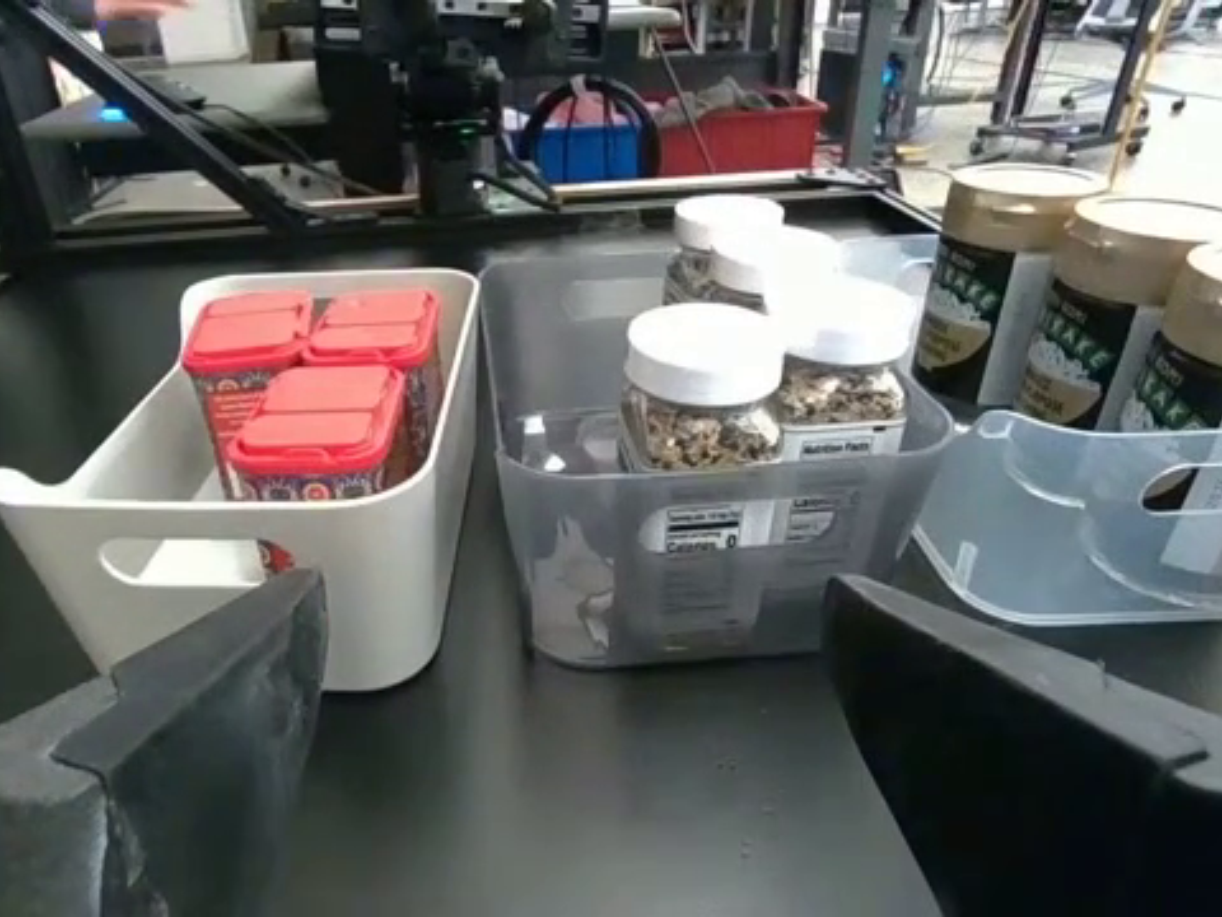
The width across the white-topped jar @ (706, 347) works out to 0.042 metres.
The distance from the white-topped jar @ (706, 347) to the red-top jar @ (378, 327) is 0.150 metres.
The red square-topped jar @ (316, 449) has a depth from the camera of 0.253 metres.
